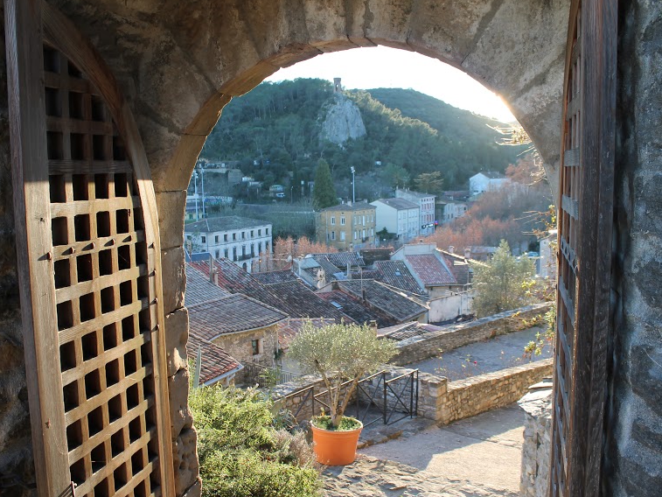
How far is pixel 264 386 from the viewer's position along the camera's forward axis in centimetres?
1168

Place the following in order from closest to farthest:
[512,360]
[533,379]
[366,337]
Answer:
1. [366,337]
2. [533,379]
3. [512,360]

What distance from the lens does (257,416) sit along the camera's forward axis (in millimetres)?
4626

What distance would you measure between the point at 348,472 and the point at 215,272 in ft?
42.4

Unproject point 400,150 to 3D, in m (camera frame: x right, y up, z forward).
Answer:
(5.75, 8.20, 55.47)

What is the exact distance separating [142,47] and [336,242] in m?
40.0

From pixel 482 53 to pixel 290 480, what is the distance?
9.39 feet

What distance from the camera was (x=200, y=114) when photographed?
2.59 meters

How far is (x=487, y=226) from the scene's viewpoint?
134 ft

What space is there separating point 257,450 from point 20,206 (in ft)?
10.1

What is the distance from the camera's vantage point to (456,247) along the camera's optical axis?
38.5 m

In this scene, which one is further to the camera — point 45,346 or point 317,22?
point 317,22

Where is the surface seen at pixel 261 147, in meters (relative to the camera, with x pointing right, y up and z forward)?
(-5.77, 8.42, 55.48)

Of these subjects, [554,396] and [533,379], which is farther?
[533,379]

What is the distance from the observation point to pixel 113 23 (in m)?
2.34

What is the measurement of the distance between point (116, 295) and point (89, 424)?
16.8 inches

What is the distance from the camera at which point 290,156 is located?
179 ft

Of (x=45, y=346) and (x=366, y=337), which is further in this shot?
(x=366, y=337)

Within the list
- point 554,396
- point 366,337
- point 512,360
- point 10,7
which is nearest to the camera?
point 10,7

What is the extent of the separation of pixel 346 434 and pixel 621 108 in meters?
5.49

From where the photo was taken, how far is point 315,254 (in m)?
30.7

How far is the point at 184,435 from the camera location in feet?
9.19

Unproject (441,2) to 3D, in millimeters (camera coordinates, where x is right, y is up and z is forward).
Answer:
(354, 791, 2139)
